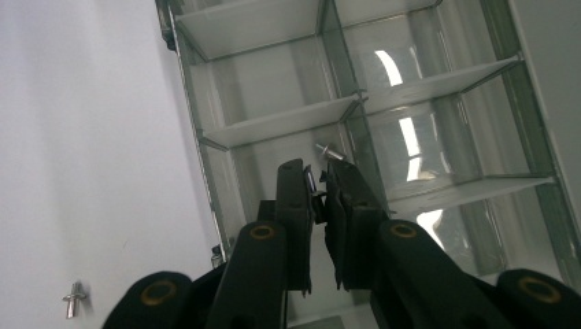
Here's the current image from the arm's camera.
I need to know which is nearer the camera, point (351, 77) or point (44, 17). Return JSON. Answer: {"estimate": "point (351, 77)"}
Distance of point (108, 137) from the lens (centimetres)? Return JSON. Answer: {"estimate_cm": 16.0}
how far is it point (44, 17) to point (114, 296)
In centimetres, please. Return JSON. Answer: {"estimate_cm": 15.8}
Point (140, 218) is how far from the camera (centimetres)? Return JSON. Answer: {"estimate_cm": 15.8}
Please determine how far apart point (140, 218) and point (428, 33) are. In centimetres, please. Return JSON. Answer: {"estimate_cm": 18.2}
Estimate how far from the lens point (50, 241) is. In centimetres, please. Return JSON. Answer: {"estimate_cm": 15.8}
